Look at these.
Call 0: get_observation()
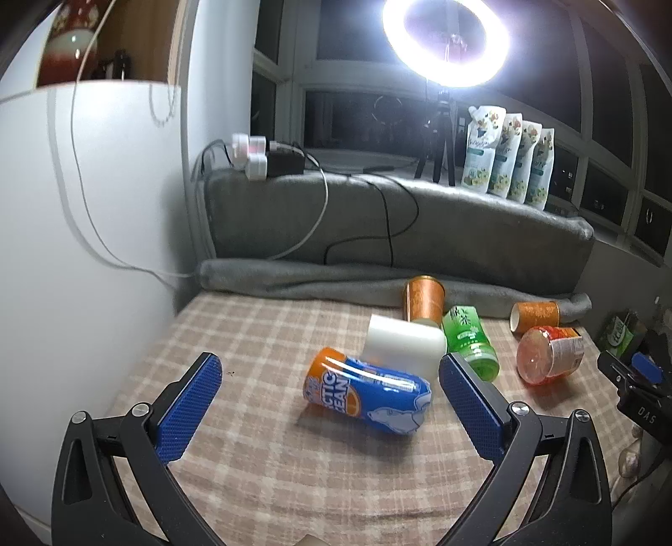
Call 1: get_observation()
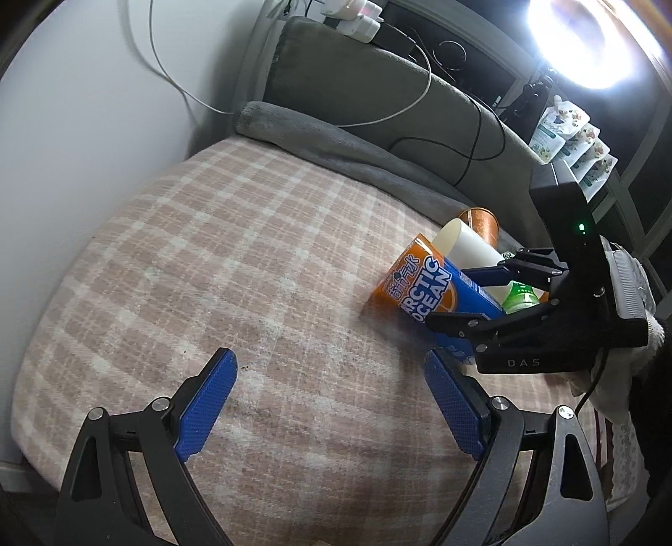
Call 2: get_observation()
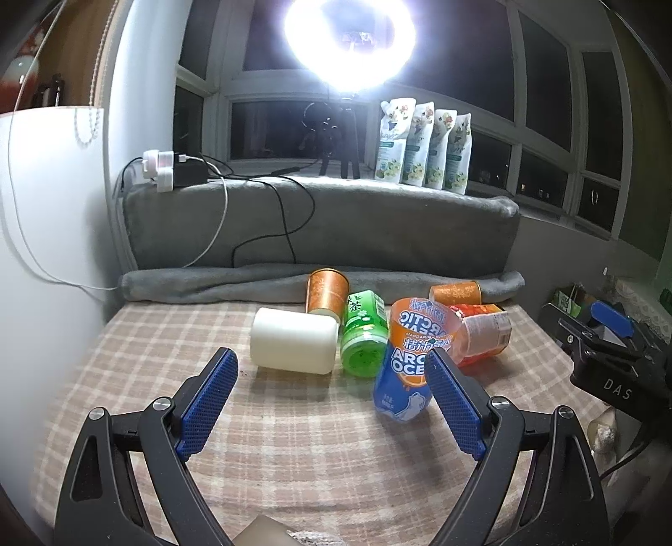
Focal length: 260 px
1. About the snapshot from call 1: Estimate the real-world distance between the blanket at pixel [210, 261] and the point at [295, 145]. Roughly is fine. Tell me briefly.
My estimate is 225 millimetres.
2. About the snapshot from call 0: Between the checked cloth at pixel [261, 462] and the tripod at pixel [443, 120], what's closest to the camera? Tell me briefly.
It's the checked cloth.
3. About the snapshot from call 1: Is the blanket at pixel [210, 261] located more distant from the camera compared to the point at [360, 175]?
no
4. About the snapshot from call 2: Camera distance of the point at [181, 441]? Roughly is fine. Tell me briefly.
Close to 57 millimetres.
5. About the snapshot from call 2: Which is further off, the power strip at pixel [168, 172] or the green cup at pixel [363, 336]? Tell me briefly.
The power strip, it's more distant.
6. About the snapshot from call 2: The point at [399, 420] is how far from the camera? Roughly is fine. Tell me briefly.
It's about 245 millimetres away.
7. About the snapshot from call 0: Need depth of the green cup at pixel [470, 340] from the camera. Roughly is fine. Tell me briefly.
Close to 281 millimetres.
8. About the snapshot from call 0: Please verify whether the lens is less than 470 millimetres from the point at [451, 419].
yes
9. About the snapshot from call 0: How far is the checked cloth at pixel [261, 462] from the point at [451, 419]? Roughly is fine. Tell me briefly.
It's about 216 millimetres.
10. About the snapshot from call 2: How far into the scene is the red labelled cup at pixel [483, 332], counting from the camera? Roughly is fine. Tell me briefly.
About 282 millimetres from the camera.
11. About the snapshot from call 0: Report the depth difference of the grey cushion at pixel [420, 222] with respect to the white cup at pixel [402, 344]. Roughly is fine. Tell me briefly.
The gap is 134 millimetres.
